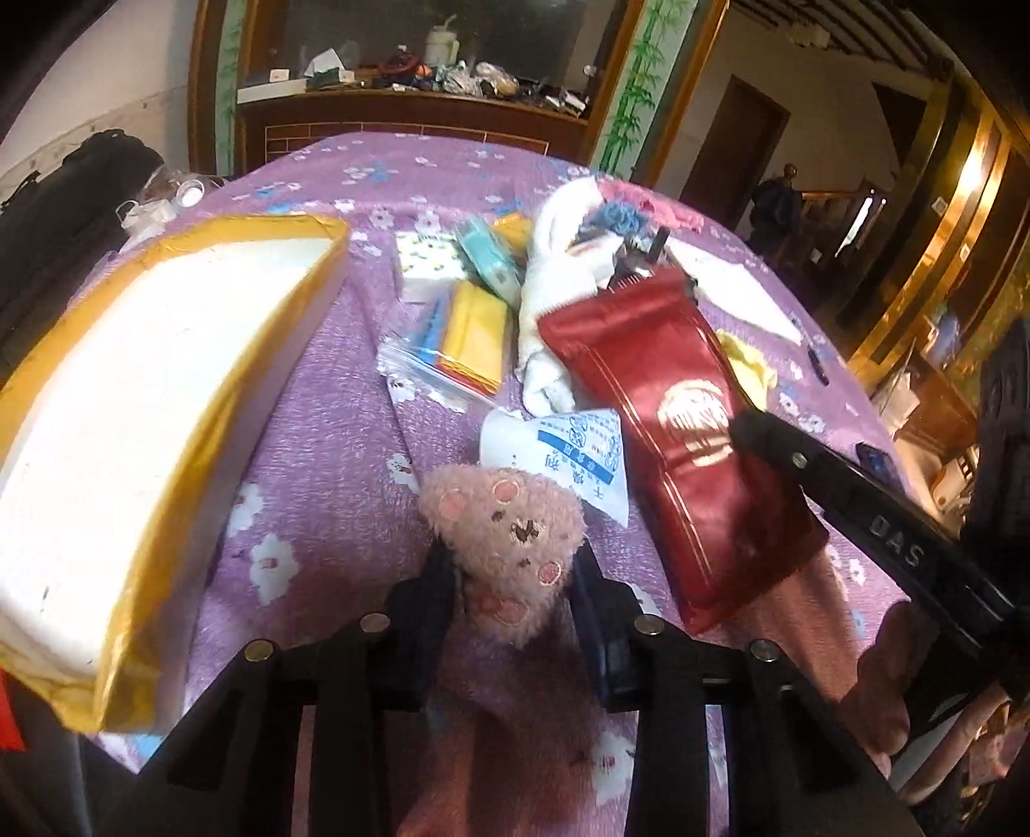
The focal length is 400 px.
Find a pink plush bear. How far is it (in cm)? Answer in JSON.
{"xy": [508, 545], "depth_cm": 10.7}
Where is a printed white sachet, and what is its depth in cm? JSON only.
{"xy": [567, 451], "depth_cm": 15.3}
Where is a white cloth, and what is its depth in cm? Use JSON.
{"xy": [553, 271], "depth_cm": 21.1}
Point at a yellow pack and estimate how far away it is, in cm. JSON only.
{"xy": [473, 335], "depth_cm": 20.0}
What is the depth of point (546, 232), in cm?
23.0
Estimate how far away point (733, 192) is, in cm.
258.6
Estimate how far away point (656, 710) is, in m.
0.05
